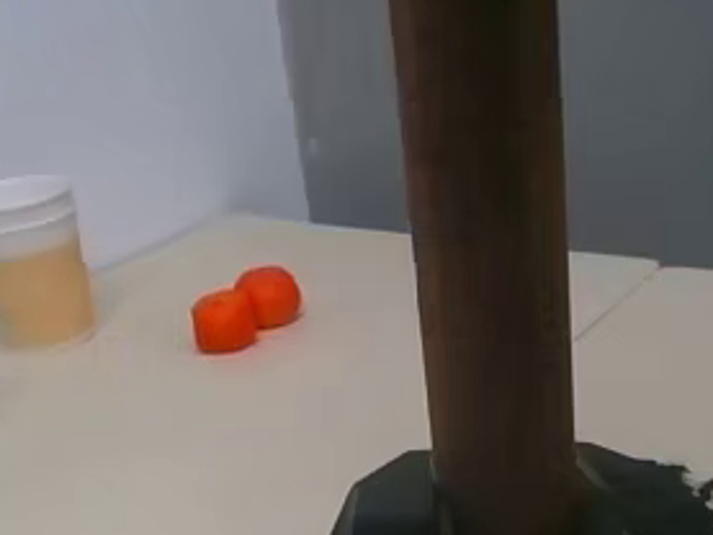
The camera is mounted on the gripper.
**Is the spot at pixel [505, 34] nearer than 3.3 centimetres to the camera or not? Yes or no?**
no

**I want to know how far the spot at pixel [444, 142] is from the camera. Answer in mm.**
76 millimetres

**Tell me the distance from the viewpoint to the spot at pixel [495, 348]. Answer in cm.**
7.8 centimetres

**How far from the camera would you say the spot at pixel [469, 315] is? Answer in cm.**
7.8 centimetres

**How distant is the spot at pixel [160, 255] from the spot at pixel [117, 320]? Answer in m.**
0.116 metres

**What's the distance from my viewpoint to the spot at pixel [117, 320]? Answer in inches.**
25.0 inches

